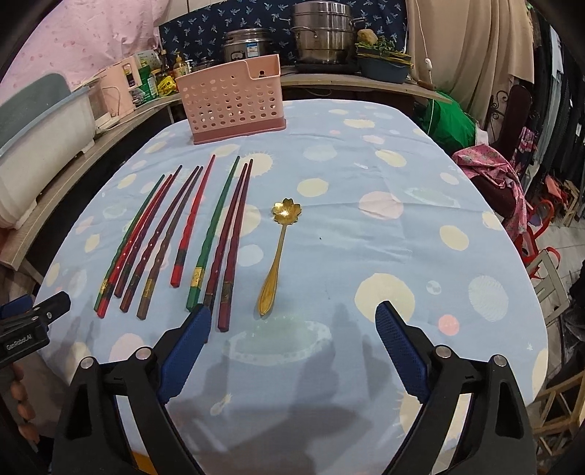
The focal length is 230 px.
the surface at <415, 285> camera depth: 16 centimeters
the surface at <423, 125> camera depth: 82 centimeters
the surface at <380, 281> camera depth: 17 centimeters
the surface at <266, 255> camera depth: 20 centimeters
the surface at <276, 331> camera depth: 15 centimeters
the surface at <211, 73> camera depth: 28 centimeters
